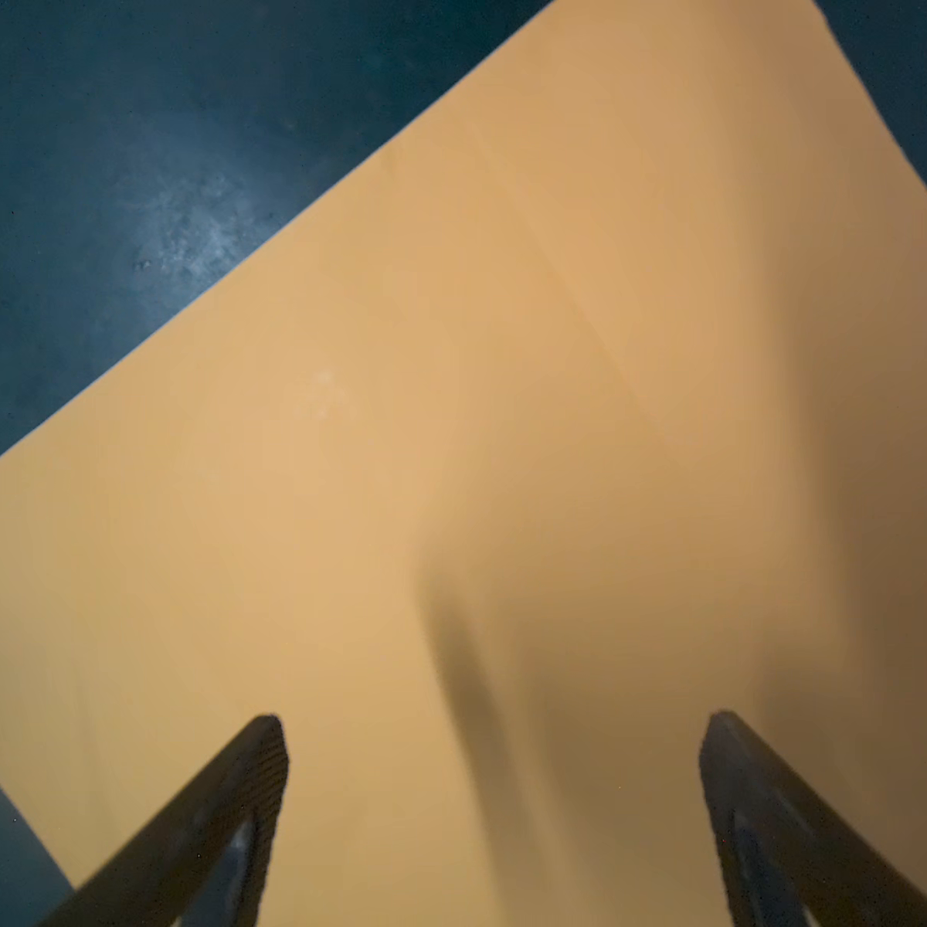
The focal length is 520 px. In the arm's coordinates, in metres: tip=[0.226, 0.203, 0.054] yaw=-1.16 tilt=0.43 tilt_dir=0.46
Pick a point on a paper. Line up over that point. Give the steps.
Paper: at (613, 439)
Going straight down, the gripper lands at: (478, 649)
Gap right in the picture ≈ 0.035 m
Gap up in the picture ≈ 0.053 m
Picture right, in the arm's axes = (cos(yaw), sin(yaw)) = (cos(-1.16), sin(-1.16)) = (0.399, -0.917)
Picture up, in the arm's axes = (-sin(yaw), cos(yaw)) = (0.917, 0.399)
Move = gap right · picture right + gap up · picture up = 0.035 · (0.399, -0.917) + 0.053 · (0.917, 0.399) = (0.063, -0.011) m
Goal = tip + move = (0.226, 0.203) + (0.063, -0.011) = (0.289, 0.192) m
Length of the move = √(0.063² + (-0.011)²) = 0.064 m
Lined up to begin with (within 0.02 m)? 0.064 ≥ 0.02, so no
